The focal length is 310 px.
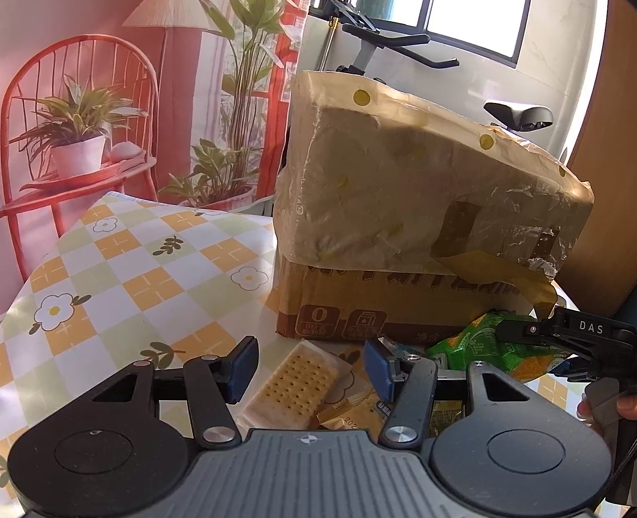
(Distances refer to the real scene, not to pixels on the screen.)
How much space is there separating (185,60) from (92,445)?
840 mm

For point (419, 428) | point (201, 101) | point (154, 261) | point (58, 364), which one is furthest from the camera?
point (201, 101)

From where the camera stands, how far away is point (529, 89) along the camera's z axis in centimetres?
86.9

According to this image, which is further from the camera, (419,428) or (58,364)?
(58,364)

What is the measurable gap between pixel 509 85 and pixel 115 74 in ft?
4.331

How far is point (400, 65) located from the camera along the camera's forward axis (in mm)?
1177

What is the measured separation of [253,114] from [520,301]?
35.69 inches

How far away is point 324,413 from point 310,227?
0.143 metres

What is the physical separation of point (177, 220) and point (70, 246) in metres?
0.170

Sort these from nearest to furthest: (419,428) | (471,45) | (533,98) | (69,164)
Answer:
(419,428) < (69,164) < (533,98) < (471,45)

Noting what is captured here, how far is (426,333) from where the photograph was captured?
0.301m

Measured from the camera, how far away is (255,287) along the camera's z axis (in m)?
0.346

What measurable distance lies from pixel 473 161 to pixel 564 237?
0.508ft

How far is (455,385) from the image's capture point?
89 mm

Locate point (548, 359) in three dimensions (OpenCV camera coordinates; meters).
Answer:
(0.208, 0.088, 0.210)

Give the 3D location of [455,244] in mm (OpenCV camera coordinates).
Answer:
(110, -12, 231)

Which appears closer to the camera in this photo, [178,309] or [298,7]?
[178,309]

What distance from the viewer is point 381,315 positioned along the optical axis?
0.912 ft

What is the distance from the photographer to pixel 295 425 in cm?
20.6

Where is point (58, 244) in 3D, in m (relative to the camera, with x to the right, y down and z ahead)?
(-0.370, -0.025, 0.325)

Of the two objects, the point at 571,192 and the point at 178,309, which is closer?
the point at 571,192

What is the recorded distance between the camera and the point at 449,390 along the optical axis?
0.295 ft

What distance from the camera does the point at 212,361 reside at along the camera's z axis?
97mm
